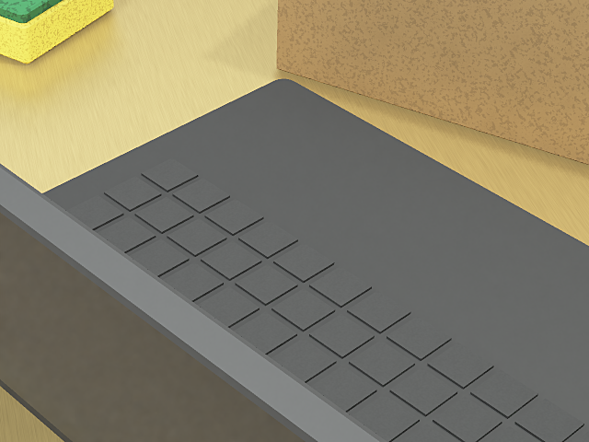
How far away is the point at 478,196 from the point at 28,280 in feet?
0.964

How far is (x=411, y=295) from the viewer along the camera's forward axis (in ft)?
1.727

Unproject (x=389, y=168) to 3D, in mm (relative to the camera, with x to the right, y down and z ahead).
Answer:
(39, -21, 590)

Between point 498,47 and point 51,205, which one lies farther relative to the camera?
point 498,47

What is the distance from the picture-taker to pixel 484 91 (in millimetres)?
622

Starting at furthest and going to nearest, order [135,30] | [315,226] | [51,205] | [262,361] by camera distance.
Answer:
[135,30] > [315,226] > [51,205] > [262,361]

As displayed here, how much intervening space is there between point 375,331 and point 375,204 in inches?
2.95

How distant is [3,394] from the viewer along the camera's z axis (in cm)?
49.7

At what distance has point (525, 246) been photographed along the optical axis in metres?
0.551

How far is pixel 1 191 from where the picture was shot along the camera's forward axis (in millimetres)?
284

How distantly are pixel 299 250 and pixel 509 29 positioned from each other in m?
0.137

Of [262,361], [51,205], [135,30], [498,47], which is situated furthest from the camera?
[135,30]

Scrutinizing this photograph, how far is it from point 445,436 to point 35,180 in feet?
0.716

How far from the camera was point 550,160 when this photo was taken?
619 millimetres

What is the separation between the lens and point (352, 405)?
0.479 metres

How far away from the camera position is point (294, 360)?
49.5 centimetres

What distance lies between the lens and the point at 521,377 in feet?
1.618

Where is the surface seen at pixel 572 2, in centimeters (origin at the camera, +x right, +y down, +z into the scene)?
(11.1, -8.7, 57.9)

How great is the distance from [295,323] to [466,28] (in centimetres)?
16.9

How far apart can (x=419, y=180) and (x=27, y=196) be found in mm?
319

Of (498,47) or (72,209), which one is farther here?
(498,47)

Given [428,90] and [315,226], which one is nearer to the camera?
[315,226]

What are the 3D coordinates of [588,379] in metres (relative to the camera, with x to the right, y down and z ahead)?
(0.100, 0.054, 0.493)
